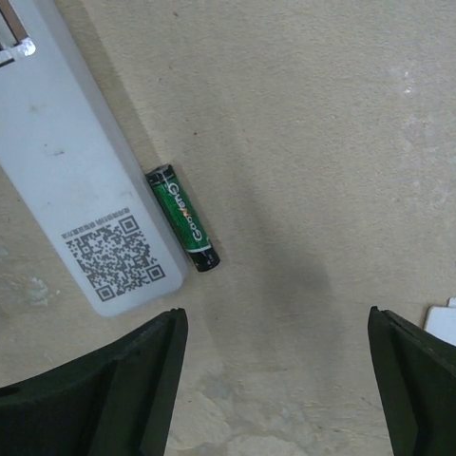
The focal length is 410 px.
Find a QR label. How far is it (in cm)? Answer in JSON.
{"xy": [120, 266], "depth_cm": 14.4}
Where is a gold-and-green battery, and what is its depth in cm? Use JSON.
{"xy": [164, 184], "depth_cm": 14.8}
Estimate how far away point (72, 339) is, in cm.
17.4
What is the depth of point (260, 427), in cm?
20.0
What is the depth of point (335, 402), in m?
0.200
